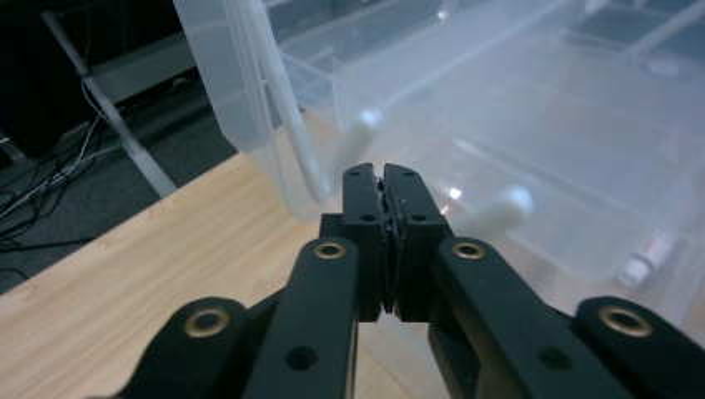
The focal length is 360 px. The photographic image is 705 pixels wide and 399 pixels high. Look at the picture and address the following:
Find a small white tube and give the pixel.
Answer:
[649,256]

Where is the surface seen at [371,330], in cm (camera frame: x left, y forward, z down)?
(-1.4, 27.2, 9.8)

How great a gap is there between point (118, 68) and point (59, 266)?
1290 mm

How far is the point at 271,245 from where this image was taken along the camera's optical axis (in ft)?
1.11

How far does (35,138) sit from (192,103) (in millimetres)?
660

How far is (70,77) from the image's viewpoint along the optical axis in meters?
1.52

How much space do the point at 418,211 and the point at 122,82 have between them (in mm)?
1633

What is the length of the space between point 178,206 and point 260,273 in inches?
5.33

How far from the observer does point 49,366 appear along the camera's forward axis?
0.28m

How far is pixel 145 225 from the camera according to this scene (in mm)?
368

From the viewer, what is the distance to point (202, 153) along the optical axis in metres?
1.52

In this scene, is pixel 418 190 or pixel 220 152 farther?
pixel 220 152

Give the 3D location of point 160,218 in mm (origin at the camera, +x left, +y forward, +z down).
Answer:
(200, 373, 19)

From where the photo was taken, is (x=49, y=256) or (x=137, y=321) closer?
(x=137, y=321)

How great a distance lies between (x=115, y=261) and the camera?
33.9 cm

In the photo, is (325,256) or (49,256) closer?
(325,256)

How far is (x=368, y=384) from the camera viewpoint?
247 millimetres

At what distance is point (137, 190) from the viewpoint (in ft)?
4.58
